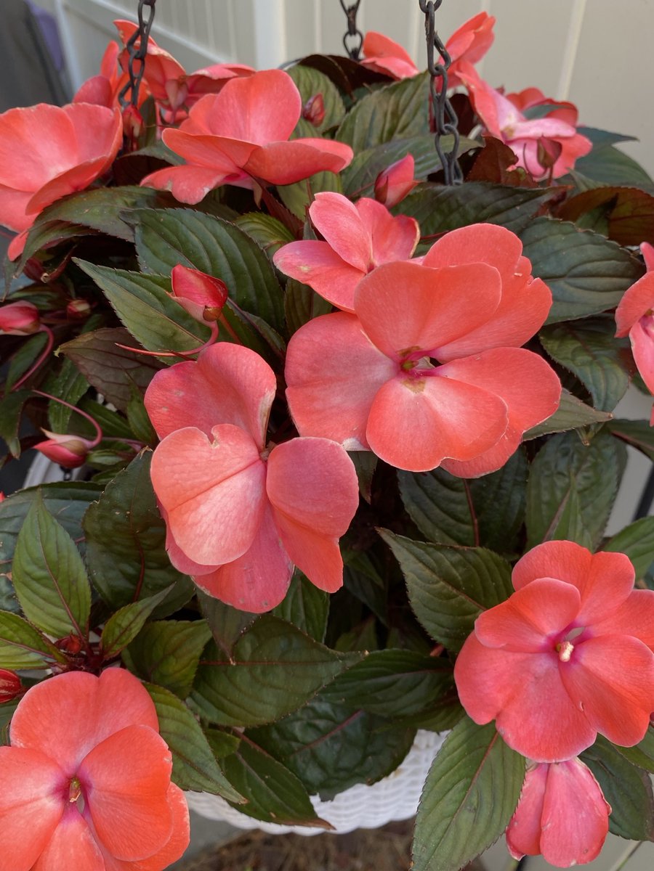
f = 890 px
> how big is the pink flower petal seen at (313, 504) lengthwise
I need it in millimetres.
33mm
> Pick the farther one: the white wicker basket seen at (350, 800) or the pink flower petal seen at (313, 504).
the white wicker basket
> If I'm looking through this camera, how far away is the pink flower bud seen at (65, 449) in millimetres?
276mm
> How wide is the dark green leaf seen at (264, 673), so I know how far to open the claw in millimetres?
26mm
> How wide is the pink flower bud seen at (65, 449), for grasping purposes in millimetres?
9mm
